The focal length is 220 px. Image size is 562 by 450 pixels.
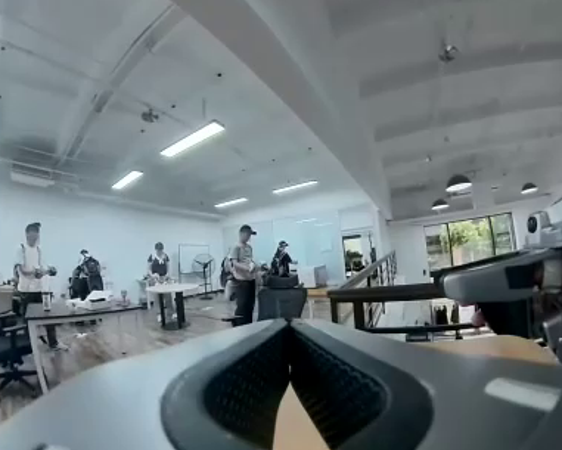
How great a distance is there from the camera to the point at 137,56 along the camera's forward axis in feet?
6.373

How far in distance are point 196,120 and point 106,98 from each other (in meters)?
1.616

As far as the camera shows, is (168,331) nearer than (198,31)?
No

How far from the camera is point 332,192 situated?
20.515ft

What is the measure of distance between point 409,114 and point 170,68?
432.3 cm

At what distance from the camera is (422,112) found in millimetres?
3689

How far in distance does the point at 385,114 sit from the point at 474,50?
1983mm

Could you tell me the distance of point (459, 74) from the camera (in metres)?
2.589

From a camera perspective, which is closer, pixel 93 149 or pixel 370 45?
pixel 370 45

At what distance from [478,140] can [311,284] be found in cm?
580.8

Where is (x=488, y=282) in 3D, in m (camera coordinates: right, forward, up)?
(0.163, 0.133, -0.047)

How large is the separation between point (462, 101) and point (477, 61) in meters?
1.079

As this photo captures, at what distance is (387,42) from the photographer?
2.256m

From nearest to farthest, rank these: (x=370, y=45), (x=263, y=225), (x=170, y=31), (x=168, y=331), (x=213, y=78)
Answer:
(x=170, y=31)
(x=370, y=45)
(x=213, y=78)
(x=168, y=331)
(x=263, y=225)

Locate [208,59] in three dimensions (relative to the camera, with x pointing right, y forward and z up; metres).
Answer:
(-0.984, 2.471, 2.184)

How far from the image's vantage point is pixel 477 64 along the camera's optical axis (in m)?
2.283

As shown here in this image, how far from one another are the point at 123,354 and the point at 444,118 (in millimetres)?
7138

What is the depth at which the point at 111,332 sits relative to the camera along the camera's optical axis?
3.356 metres

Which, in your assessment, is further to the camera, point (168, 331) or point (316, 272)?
point (168, 331)

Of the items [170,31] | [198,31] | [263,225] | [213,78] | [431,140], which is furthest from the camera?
[263,225]

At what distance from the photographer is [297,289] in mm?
2219

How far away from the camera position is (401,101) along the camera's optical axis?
344.3 cm

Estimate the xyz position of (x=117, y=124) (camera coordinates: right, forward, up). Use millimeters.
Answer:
(-3061, 3410, 1830)
